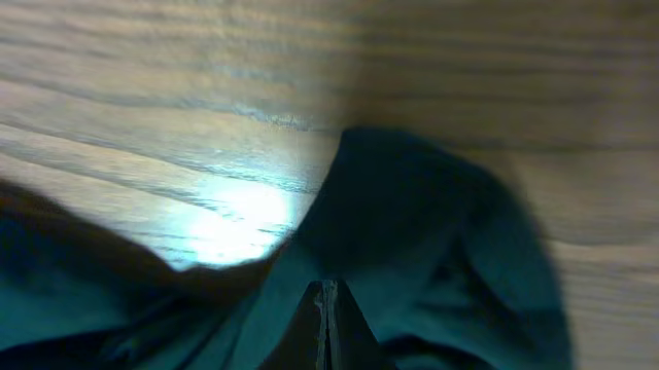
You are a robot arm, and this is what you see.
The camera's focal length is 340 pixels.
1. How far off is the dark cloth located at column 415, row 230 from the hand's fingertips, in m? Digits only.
0.053
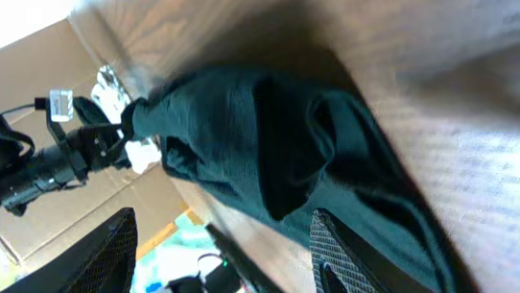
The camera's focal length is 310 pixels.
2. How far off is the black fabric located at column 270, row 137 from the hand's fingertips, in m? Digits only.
0.035
